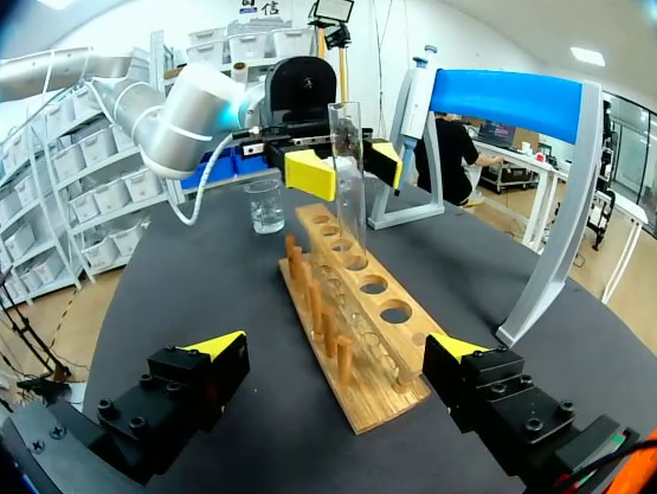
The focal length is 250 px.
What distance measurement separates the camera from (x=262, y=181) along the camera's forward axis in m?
0.435

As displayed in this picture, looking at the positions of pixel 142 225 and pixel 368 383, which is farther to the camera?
pixel 142 225

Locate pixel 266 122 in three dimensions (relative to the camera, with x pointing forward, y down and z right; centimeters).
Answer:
(21.8, -12.1, -6.1)

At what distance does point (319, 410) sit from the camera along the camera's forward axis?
6.88 inches

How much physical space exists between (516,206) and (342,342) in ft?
10.296

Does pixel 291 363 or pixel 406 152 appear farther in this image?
pixel 406 152

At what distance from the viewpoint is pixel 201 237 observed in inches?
17.51

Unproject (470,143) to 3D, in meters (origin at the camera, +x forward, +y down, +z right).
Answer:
(1.344, -0.678, 0.923)

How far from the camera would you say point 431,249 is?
0.361 meters

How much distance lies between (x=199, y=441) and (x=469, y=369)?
215mm

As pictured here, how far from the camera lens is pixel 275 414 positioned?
0.172 m

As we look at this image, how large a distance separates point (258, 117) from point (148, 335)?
306 mm

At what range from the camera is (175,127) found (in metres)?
0.247

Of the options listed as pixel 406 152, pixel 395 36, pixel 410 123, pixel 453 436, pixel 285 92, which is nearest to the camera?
pixel 453 436

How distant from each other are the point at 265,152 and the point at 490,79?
261 mm

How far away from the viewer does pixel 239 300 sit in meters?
0.296

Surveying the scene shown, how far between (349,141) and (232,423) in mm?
238

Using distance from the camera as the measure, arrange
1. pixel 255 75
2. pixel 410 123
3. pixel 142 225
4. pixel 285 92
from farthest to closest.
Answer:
pixel 142 225
pixel 255 75
pixel 410 123
pixel 285 92

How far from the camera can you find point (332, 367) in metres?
0.196

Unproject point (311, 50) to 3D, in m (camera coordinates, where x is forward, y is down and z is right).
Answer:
(1.425, -1.451, -0.137)

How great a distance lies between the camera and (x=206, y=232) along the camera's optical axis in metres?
0.461

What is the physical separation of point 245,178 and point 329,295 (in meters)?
1.644

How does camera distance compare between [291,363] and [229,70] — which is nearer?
[291,363]
